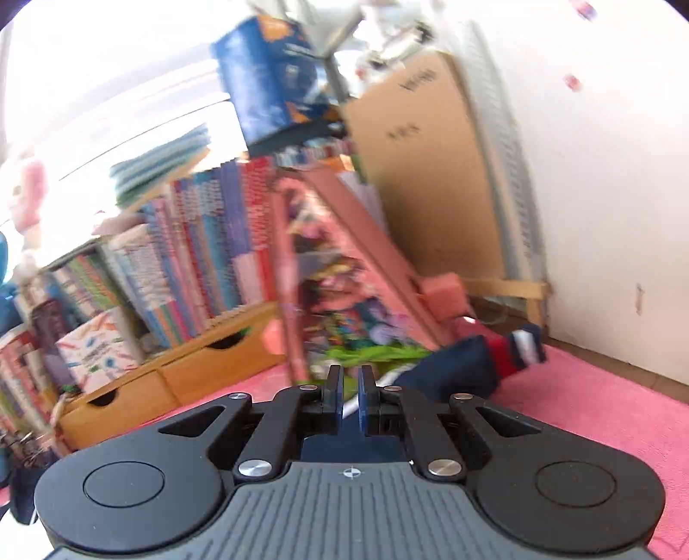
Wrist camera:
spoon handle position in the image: Can't see any spoon handle
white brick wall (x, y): Not found
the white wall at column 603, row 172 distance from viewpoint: 18.6 centimetres
